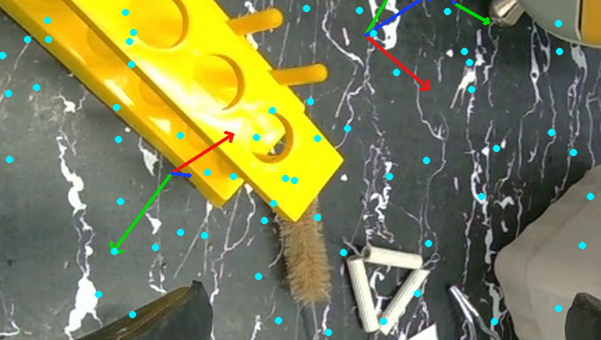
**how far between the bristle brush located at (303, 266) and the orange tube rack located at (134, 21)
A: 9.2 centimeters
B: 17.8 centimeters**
B: 17.8 centimeters

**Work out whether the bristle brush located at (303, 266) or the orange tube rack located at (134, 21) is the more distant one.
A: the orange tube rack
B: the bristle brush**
B: the bristle brush

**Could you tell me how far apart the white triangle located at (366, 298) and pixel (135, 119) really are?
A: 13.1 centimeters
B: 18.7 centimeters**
B: 18.7 centimeters

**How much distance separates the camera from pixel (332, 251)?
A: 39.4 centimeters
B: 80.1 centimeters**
A: 39.4 centimeters

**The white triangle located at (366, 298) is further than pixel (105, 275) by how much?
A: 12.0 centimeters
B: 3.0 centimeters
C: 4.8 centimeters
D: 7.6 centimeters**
D: 7.6 centimeters

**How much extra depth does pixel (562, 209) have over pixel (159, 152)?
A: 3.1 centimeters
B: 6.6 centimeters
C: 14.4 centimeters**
C: 14.4 centimeters

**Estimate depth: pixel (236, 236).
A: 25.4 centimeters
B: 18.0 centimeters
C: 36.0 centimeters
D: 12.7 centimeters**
C: 36.0 centimeters

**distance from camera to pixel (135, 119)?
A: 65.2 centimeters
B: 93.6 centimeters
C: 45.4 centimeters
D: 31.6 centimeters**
D: 31.6 centimeters

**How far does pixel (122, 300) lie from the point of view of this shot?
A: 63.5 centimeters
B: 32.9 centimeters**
B: 32.9 centimeters

